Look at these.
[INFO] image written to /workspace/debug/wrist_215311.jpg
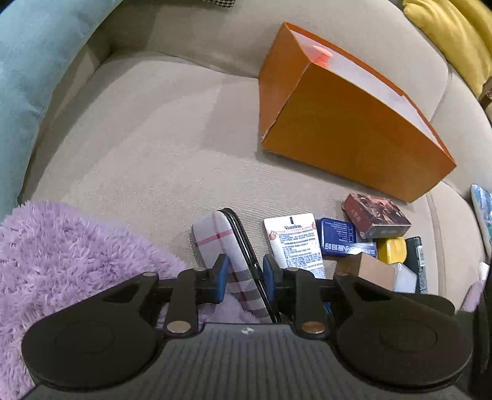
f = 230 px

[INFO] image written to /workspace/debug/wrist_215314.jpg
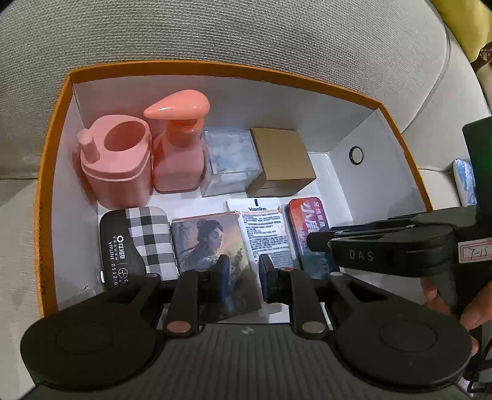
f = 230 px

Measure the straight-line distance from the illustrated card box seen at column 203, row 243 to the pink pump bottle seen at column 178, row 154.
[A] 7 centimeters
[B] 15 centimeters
A
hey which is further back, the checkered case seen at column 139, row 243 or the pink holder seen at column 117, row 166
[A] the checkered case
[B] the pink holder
A
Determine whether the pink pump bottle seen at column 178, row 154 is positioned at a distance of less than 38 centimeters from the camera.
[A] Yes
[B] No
A
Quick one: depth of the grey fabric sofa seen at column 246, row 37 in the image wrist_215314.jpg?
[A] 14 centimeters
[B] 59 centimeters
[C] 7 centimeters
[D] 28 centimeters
A
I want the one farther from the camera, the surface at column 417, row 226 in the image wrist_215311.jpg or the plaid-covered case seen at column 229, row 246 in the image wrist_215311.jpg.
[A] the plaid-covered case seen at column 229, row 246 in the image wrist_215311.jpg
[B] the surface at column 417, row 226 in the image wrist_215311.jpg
B
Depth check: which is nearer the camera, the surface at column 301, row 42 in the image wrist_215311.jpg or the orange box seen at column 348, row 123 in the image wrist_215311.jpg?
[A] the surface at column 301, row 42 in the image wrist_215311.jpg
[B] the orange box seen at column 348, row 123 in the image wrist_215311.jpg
B
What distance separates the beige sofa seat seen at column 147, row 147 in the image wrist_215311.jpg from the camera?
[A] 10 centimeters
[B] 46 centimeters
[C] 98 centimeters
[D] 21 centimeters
D
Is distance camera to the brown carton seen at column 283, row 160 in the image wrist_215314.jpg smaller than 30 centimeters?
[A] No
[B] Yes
B
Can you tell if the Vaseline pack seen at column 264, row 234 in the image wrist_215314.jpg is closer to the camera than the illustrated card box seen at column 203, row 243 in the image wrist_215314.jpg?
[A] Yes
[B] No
B
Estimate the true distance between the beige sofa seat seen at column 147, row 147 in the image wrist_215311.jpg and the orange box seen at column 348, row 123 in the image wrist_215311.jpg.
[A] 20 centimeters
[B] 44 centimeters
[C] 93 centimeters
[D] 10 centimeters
A
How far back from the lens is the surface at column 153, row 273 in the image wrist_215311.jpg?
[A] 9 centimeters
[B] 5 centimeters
A
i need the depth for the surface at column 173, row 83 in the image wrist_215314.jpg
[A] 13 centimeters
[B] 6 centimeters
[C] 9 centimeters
A
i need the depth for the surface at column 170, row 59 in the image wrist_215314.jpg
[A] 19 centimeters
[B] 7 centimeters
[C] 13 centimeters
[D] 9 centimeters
C
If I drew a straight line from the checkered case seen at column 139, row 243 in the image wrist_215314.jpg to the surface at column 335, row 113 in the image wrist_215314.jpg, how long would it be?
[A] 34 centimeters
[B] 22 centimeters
B
